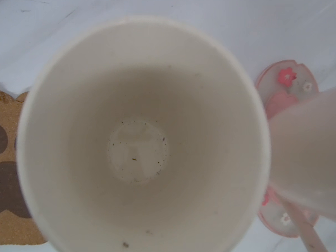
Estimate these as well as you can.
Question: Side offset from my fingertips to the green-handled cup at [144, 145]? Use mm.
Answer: 2 millimetres to the right, roughly.

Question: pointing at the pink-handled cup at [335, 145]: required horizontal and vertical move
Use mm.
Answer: Approximately 90 millimetres to the right and 47 millimetres up.

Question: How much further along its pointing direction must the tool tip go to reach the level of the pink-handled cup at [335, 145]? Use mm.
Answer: 14 millimetres ahead.

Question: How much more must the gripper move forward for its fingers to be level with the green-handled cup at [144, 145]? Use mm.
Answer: About 80 millimetres along the axis.

